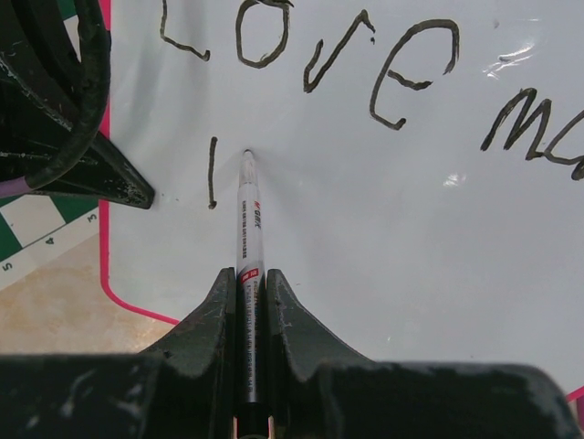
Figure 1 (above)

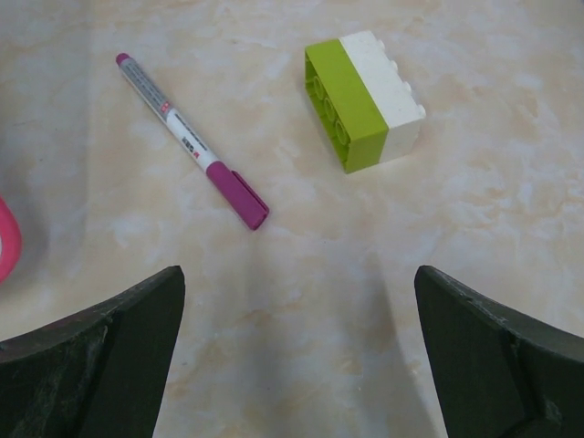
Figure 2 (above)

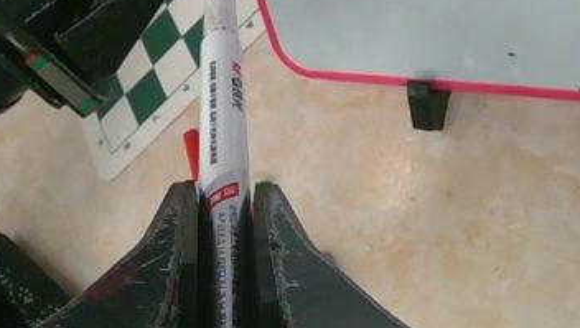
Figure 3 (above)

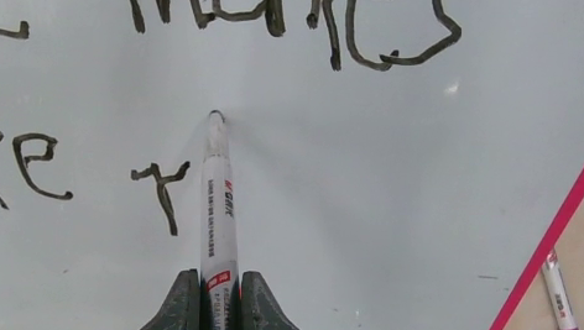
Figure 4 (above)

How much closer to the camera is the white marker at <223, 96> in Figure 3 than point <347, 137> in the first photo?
1.3in
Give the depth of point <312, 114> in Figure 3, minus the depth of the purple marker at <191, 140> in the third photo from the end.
10.8in
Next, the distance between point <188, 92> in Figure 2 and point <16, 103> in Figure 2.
4.0in
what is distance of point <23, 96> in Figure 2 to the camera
9.5in
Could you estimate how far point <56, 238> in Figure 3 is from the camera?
24.5in
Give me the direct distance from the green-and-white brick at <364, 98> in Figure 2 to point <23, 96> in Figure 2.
8.0in
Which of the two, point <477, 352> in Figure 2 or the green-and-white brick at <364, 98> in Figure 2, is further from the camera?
the green-and-white brick at <364, 98> in Figure 2
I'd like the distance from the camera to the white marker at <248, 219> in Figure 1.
6.1in
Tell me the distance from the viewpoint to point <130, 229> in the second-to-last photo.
22.5in
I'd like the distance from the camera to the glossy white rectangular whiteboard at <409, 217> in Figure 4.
9.1in
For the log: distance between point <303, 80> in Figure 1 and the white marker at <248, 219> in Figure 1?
2.5in
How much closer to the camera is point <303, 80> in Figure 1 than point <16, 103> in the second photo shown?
2.8in
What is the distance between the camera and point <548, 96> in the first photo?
6.5in
